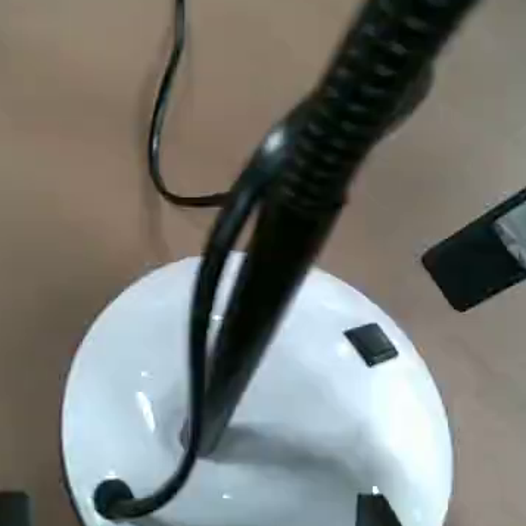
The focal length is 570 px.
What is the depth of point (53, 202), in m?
0.238
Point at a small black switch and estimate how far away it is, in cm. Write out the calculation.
Position in the image: (372, 342)
Edges: (358, 326), (385, 361)
Size in the image = sqrt((385 - 358)^2 + (361 - 326)^2) = 44 px
True size ≈ 1.7 cm
Depth = focal length * true size / size in the image = 570 * 1.7 / 44 = 22.0 cm
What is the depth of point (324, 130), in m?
0.076
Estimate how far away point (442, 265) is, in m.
0.109
